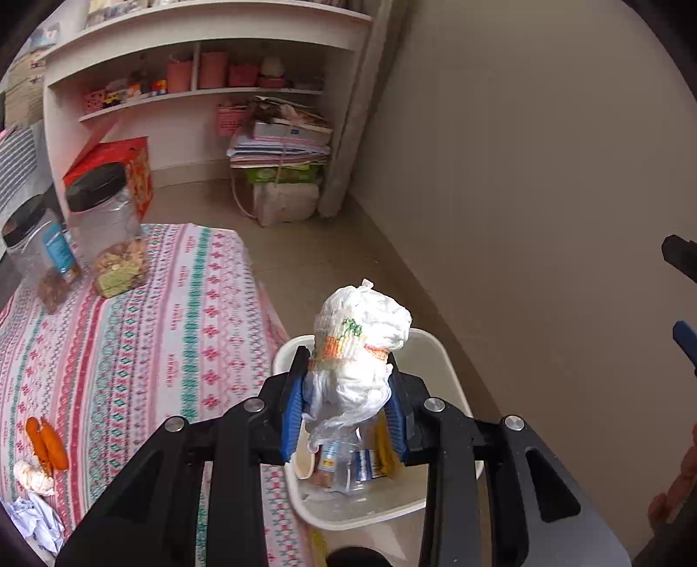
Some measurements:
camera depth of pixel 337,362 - 9.1 centimetres.
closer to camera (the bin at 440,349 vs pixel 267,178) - The bin at 440,349.
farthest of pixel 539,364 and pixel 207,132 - Pixel 207,132.
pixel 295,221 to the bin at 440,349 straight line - 73.7 centimetres.
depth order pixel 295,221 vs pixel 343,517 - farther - Pixel 295,221.
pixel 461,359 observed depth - 59.1 centimetres.
